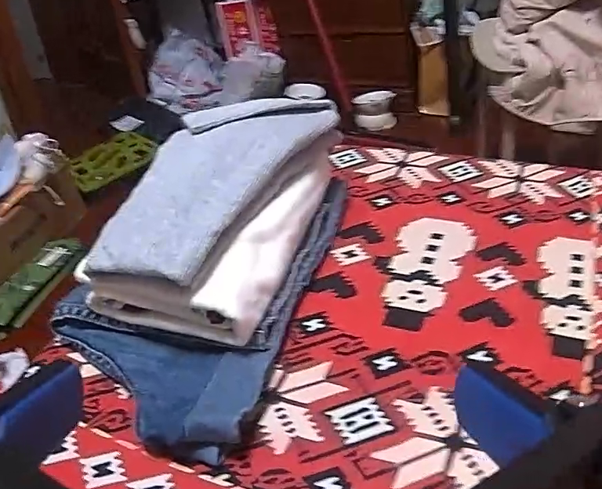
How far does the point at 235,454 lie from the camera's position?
1.301 feet

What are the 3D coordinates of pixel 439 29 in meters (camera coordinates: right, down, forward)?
(0.450, -0.685, 1.744)

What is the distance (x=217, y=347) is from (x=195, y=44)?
209.2 cm

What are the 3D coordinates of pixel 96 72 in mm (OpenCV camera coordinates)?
(-1086, -914, 2871)

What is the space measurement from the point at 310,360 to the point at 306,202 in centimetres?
15.0

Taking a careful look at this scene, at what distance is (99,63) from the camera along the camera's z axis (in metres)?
2.817

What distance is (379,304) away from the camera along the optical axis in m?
0.502

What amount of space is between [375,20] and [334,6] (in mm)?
153

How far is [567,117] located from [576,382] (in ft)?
2.411

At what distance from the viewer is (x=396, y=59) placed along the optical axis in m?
1.839

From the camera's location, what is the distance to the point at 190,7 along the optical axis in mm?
2384

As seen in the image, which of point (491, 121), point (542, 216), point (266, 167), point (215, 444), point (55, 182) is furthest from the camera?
point (55, 182)

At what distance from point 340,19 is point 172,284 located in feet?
5.317

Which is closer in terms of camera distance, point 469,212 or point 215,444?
point 215,444

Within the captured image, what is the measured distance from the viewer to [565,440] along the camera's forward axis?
0.248ft

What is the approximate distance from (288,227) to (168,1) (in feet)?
7.406

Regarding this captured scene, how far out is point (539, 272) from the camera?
0.503 metres

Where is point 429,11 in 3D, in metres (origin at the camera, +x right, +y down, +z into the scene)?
(0.421, -0.743, 1.734)

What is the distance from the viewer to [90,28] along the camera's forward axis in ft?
9.023

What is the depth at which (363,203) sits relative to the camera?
0.632 m

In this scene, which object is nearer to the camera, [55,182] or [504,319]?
[504,319]

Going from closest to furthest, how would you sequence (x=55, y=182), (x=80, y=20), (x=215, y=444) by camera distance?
(x=215, y=444)
(x=55, y=182)
(x=80, y=20)

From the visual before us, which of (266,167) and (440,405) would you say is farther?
(266,167)
